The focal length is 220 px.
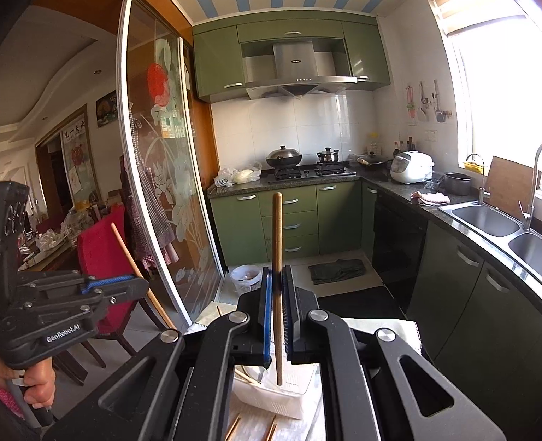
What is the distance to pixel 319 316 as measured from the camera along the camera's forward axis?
0.254 feet

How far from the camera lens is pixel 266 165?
2.142 m

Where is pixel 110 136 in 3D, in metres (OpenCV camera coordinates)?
(-1.978, -1.037, 1.985)

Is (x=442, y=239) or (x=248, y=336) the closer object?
(x=248, y=336)

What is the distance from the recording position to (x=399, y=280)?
3.921 feet

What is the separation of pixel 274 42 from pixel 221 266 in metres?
2.089

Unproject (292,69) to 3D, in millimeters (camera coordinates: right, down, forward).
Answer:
(178, -1301, 1549)

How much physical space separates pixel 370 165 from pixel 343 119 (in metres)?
0.646

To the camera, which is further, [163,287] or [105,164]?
[105,164]

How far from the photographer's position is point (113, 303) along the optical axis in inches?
4.86

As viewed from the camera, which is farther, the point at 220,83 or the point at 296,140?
the point at 296,140

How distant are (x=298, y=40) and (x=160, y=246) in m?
1.931

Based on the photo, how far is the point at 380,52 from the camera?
1369mm

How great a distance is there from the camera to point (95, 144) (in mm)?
1996

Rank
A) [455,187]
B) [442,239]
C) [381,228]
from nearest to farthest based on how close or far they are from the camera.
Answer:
[442,239], [455,187], [381,228]

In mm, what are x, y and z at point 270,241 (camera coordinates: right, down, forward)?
(-8, 181, 1879)

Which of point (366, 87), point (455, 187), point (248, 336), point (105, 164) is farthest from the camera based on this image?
point (105, 164)

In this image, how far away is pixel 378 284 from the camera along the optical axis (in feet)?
4.948

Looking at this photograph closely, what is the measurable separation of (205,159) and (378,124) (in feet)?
5.864

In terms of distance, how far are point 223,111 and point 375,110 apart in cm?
160.4

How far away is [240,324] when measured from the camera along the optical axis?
76 mm

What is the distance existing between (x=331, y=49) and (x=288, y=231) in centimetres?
187.6

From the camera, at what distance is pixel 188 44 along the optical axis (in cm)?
127.1
